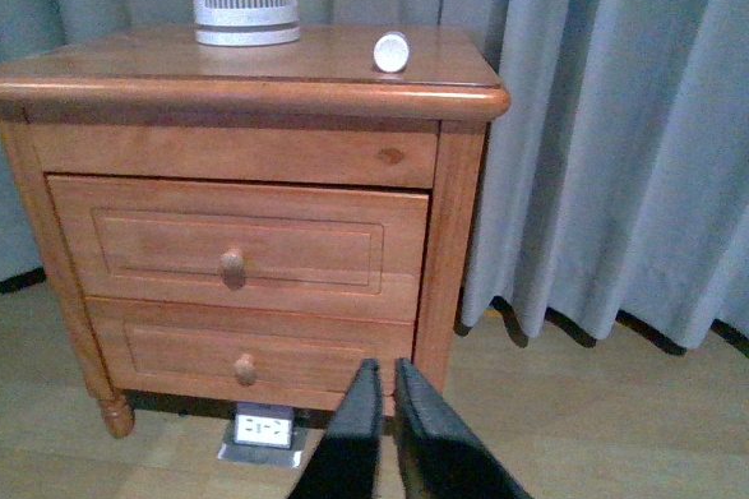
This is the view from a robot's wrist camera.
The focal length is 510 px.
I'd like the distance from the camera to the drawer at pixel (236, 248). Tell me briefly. The range from the camera to the drawer is 53.2cm.
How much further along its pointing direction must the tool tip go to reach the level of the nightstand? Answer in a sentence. The fingertips would draw level with the nightstand after a forward move of 35.9cm.
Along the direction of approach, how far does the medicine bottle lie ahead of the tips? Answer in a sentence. Along where the gripper points, the separation between its tips and the medicine bottle is 39.8cm.
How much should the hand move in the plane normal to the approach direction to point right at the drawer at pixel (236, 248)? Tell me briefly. It's 11.9cm to the left and 18.4cm down.
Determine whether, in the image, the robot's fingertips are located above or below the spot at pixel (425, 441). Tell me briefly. The robot's fingertips appear above the spot at pixel (425, 441) in the image.
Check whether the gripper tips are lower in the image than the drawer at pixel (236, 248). Yep.
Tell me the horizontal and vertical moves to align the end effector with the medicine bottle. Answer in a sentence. To aim the arm at the medicine bottle, jog it 3.4cm to the right and 0.8cm up.
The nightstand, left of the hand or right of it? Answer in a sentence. The side of the gripper that the nightstand is on is the right.
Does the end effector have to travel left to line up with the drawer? Yep.
